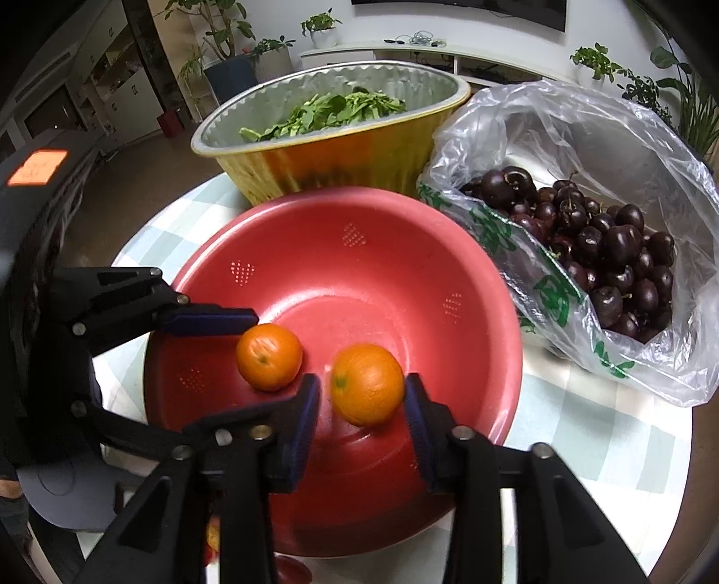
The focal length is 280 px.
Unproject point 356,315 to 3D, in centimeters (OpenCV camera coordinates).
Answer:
(-0.3, 0.3, 18.2)

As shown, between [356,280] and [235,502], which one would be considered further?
[356,280]

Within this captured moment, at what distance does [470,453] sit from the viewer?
65 mm

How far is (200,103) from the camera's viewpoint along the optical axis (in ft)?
5.751

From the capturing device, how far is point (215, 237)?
158mm

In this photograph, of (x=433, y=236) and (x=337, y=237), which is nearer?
(x=433, y=236)

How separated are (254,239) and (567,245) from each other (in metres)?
0.234

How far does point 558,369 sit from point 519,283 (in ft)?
0.241

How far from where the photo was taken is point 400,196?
0.497ft

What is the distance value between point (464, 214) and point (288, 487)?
151 millimetres

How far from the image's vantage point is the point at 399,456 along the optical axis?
4.95 inches

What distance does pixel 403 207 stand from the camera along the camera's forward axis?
0.487 ft

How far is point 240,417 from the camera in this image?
0.328ft

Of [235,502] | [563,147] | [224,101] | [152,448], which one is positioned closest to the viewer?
[235,502]

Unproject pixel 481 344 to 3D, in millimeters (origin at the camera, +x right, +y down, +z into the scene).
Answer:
(55, 15, 116)

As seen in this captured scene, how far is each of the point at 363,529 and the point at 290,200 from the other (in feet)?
0.594

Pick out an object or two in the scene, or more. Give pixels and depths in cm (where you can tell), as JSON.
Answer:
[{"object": "red colander bowl", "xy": [449, 251], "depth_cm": 13.5}, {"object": "checked cloth", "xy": [597, 426]}]

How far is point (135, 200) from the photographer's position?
1.359m
